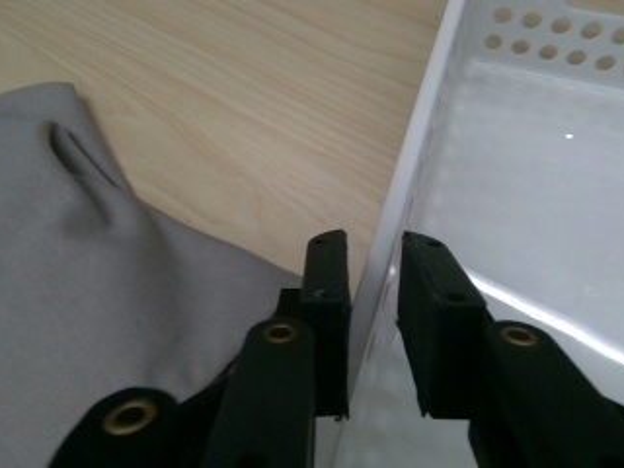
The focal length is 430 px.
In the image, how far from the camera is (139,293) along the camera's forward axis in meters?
0.161

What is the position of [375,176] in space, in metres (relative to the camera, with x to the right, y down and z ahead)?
(0.031, -0.028, 0.204)

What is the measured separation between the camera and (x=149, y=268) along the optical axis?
0.545 feet

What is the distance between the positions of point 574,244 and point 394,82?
122 mm

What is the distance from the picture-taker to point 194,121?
228mm

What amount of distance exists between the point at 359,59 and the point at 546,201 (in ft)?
0.414

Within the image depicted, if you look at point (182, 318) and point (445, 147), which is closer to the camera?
point (182, 318)

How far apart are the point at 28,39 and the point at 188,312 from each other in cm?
22.5

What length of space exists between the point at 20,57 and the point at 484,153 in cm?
27.6

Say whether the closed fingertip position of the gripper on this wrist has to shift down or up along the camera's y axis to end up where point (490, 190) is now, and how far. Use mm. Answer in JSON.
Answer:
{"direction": "up", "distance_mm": 28}

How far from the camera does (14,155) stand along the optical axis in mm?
182

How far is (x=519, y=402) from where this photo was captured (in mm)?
54

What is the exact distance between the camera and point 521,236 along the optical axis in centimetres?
19.2

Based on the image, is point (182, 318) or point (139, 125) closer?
point (182, 318)

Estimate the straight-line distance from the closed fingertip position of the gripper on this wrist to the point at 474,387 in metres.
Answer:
0.047

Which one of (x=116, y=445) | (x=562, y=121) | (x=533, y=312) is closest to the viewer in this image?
(x=116, y=445)

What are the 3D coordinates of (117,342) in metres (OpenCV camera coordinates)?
(-0.069, 0.039, 0.154)

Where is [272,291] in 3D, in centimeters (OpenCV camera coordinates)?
(-1.5, 2.3, 16.8)

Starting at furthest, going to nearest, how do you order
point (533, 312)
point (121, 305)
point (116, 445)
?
1. point (533, 312)
2. point (121, 305)
3. point (116, 445)

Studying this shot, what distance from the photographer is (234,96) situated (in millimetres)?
234

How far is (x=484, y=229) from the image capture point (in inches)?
7.68

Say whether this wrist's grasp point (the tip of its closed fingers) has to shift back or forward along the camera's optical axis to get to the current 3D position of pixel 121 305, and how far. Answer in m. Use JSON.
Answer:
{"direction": "forward", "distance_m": 0.047}

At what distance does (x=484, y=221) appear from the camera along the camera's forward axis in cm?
19.6

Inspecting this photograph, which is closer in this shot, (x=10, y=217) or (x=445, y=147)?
(x=10, y=217)

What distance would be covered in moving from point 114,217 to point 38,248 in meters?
0.029

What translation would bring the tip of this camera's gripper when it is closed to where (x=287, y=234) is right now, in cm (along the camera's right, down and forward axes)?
(-2.5, -0.6, 8.3)

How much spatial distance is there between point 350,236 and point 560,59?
0.144 meters
